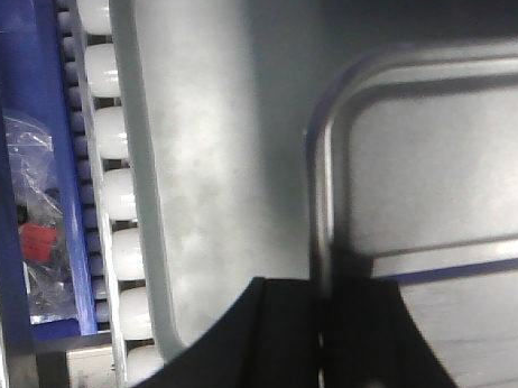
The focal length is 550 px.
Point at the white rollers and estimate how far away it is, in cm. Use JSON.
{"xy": [107, 135], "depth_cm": 30.0}
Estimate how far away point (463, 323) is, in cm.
13.8
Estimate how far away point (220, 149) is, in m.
0.32
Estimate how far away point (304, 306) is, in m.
0.11
